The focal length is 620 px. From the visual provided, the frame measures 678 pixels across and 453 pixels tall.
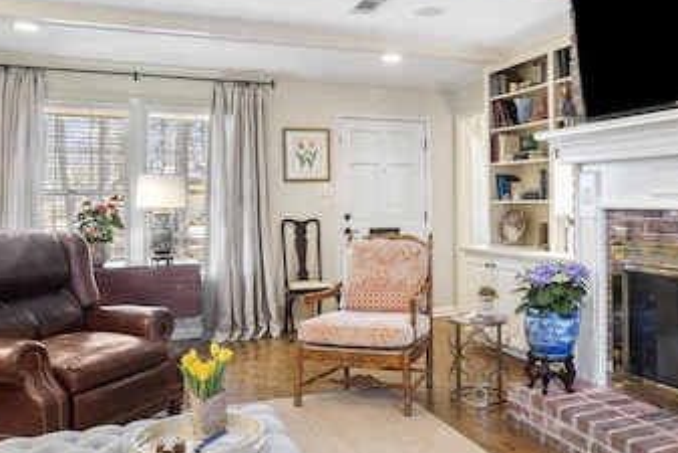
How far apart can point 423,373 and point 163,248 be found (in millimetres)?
2476

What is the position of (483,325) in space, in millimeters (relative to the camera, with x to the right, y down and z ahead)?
(805, 540, 3369)

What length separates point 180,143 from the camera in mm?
5617

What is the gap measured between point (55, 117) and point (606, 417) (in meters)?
4.68

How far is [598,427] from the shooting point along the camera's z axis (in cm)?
256

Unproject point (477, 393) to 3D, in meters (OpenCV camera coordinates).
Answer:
(0.84, 0.99, 3.67)

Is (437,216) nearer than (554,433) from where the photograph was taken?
No

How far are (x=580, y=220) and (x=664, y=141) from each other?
75cm

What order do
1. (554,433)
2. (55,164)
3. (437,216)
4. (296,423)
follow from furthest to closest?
(437,216), (55,164), (296,423), (554,433)

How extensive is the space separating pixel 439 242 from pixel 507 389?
118 inches

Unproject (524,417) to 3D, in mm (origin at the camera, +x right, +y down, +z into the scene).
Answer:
(927, 948, 3035)

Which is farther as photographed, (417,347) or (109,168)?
(109,168)

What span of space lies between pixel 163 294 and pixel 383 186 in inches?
88.7

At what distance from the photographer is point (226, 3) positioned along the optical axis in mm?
3890

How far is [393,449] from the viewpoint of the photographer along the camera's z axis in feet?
9.62

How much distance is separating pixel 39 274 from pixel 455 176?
400cm

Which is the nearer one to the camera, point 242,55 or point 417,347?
point 417,347

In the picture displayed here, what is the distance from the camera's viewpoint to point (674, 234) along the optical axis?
2.69 meters

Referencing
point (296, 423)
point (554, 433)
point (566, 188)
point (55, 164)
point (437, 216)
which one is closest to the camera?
point (554, 433)

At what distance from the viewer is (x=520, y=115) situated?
469cm

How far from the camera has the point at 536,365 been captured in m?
3.15

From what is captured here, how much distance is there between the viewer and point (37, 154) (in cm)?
519

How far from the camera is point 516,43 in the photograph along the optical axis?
15.1 feet
